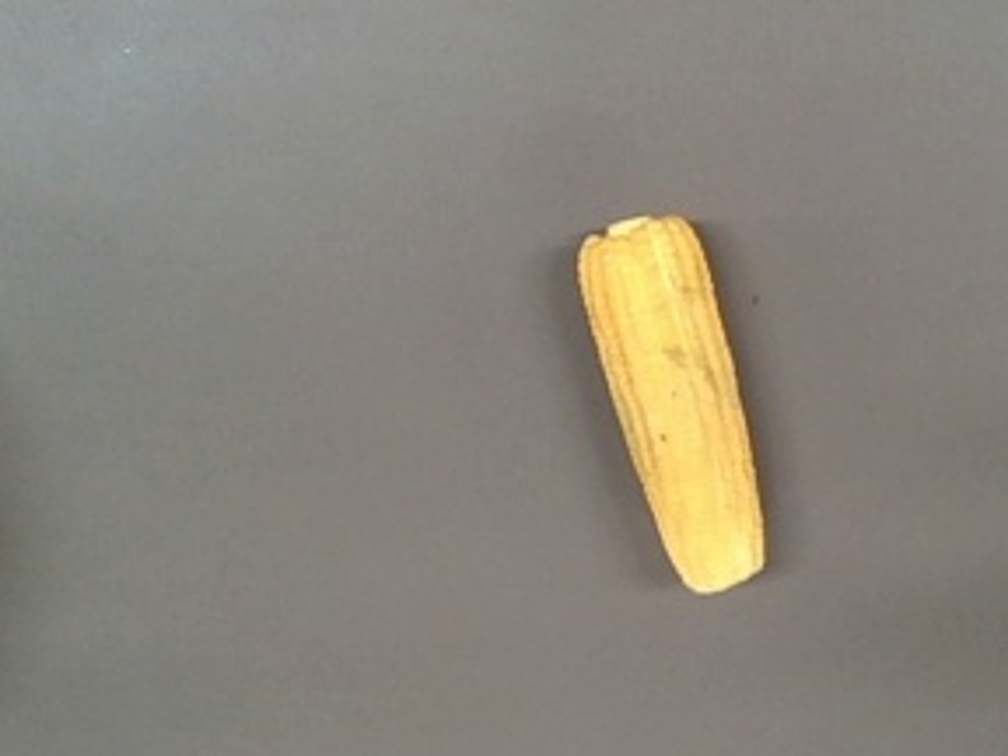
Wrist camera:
- length (the corn): 152 millimetres
- width across the corn: 47 millimetres
